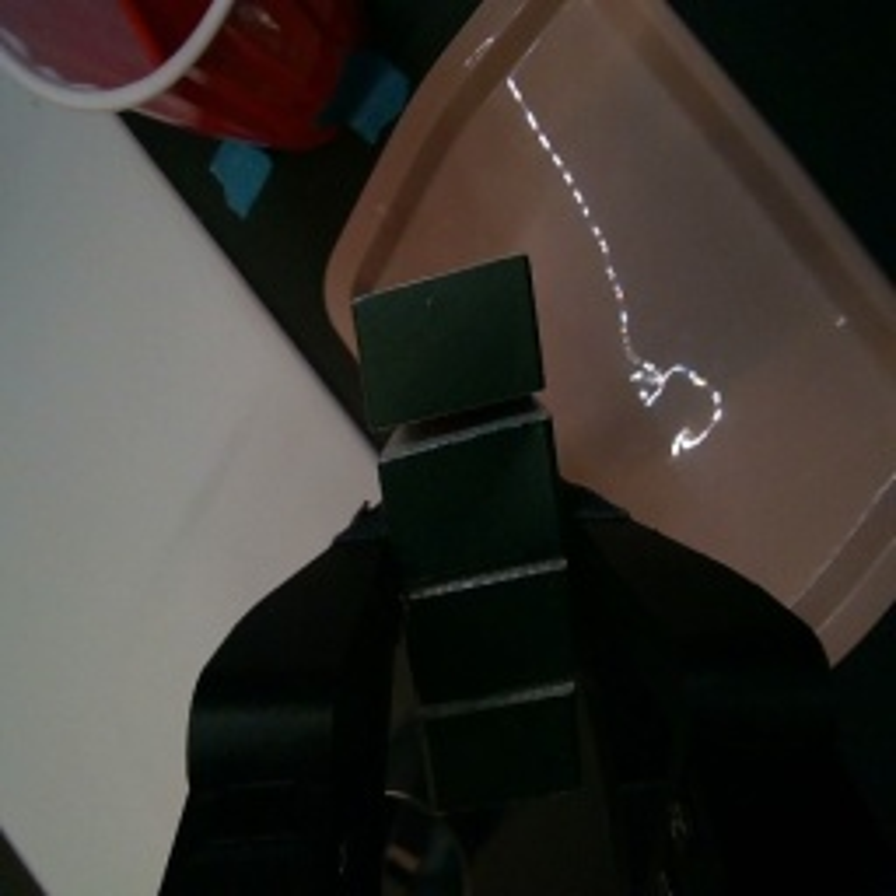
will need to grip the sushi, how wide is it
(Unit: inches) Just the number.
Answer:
1.3
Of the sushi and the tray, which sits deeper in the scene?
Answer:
tray
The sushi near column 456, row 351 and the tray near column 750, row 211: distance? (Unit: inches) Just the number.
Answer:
6.5
